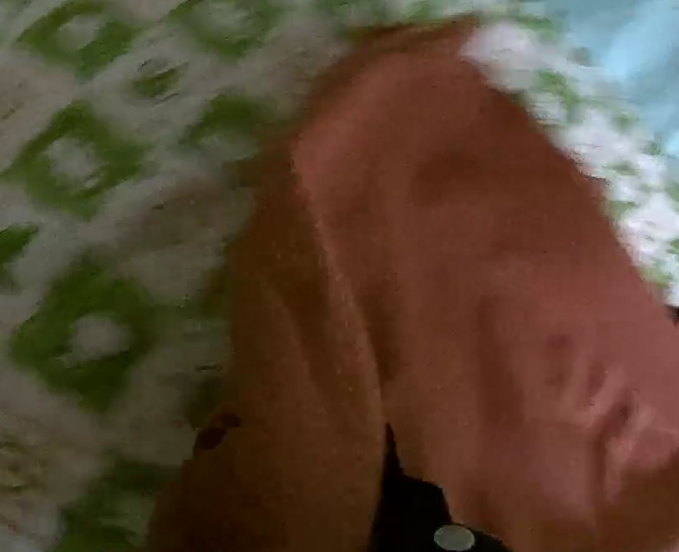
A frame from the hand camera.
Of point [12, 402] and point [511, 496], nearest the camera position is point [12, 402].
The camera sees point [675, 336] at a depth of 28.2 centimeters.
The straight-line distance between point [403, 309] and point [270, 82] is 10.8 centimeters.
From the viewpoint, point [411, 269] is farther than point [66, 518] by approximately 8.0 centimeters.
